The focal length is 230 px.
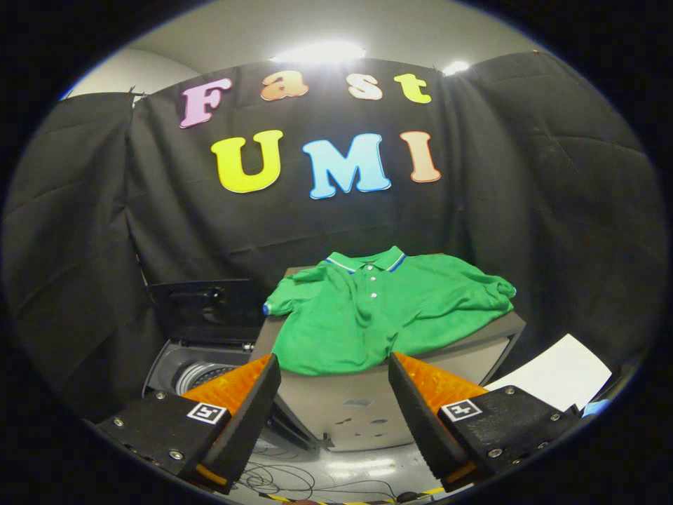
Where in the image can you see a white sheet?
(559, 374)

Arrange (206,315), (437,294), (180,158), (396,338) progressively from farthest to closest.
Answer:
(180,158)
(206,315)
(437,294)
(396,338)

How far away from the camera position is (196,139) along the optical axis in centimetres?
78.1

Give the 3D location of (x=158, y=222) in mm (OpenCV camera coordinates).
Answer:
(-788, -163, 788)

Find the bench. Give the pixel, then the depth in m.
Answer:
[366, 407], 0.282 m

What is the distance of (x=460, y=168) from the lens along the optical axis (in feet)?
3.220

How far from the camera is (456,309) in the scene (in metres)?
0.270

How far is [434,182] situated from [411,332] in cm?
98.4

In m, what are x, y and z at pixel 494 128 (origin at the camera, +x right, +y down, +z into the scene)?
(0.736, -0.682, 0.720)

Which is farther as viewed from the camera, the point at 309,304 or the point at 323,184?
the point at 323,184

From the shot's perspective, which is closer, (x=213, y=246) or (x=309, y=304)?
(x=309, y=304)

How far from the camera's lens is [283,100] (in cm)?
82.6

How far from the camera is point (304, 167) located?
3.031 ft

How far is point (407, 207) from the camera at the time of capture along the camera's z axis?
3.302 feet

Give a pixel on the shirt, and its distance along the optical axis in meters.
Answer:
[373,311], 0.281 meters

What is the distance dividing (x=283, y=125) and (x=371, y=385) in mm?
1090

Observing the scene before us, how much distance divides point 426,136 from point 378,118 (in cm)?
25.9

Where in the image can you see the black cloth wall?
(94,231)

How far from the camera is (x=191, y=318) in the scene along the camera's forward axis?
1.714 feet

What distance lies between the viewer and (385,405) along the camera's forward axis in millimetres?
281

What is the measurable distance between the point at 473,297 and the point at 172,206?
3.626 feet
